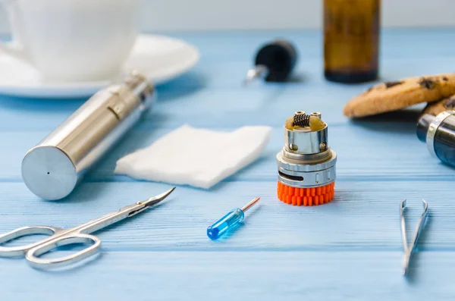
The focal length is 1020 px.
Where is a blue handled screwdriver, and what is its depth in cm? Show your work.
Position in the image: (229, 221)
Edges: (208, 236), (259, 198)
Span in pixels = sqrt((259 - 208)**2 + (236 - 198)**2) = 64 px
Actual span ~ 2.5 cm
Distance = focal length * actual span / span in pixels = 1020 * 2.5 / 64 = 39.8 cm
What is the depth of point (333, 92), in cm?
58.9
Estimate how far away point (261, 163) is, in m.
0.467
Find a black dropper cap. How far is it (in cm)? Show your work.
Position in the image: (274, 61)
Edges: (247, 81), (294, 47)
Span in pixels = sqrt((294 - 247)**2 + (81 - 47)**2) = 58 px
Actual span ~ 3.6 cm
Distance = focal length * actual span / span in pixels = 1020 * 3.6 / 58 = 63.3 cm
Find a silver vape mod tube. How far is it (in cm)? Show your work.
Position in the image: (84, 137)
Edges: (29, 189), (146, 79)
Span in pixels = sqrt((146 - 29)**2 + (189 - 79)**2) = 161 px
Actual span ~ 7.0 cm
Distance = focal length * actual span / span in pixels = 1020 * 7.0 / 161 = 44.3 cm
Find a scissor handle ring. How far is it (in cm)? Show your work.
Position in the image: (60, 242)
Edges: (26, 260), (100, 241)
Span in pixels = sqrt((100 - 26)**2 + (260 - 241)**2) = 76 px
Actual span ~ 2.8 cm
Distance = focal length * actual span / span in pixels = 1020 * 2.8 / 76 = 37.6 cm
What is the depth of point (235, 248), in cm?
38.2
